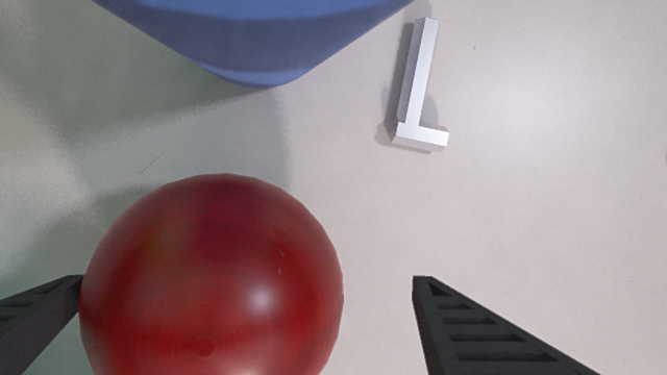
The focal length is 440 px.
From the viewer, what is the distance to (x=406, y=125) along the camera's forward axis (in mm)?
150

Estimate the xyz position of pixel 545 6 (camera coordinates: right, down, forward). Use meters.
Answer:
(0.079, -0.068, 0.164)

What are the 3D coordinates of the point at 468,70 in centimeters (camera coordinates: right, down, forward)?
(4.9, -4.3, 16.1)

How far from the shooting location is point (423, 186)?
16.1 cm

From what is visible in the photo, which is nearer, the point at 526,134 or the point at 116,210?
the point at 116,210

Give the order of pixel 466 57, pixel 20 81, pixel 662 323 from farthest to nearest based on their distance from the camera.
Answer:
pixel 662 323 → pixel 466 57 → pixel 20 81

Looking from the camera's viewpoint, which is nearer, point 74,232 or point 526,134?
point 74,232

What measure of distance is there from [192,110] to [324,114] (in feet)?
0.146

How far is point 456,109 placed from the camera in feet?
0.530

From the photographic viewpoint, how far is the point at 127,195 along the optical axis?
0.477ft

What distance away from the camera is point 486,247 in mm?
167

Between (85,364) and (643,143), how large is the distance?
221 mm

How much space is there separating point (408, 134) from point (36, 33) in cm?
12.3

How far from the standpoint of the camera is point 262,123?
151mm

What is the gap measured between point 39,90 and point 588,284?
0.210 meters

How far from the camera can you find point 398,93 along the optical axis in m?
0.158

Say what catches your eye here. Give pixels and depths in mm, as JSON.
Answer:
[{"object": "ball", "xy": [213, 283], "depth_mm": 88}, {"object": "hex key", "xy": [415, 92], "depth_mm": 150}]

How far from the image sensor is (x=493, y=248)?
6.59 inches
